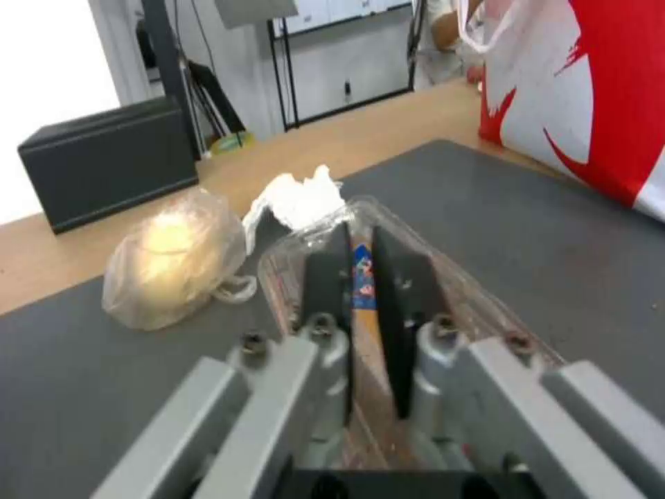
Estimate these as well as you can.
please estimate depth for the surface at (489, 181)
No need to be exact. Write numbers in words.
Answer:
three hundred eighty-eight millimetres
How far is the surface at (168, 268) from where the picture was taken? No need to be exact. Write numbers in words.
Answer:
two hundred sixty-six millimetres
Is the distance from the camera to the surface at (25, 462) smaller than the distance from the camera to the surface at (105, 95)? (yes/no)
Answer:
yes
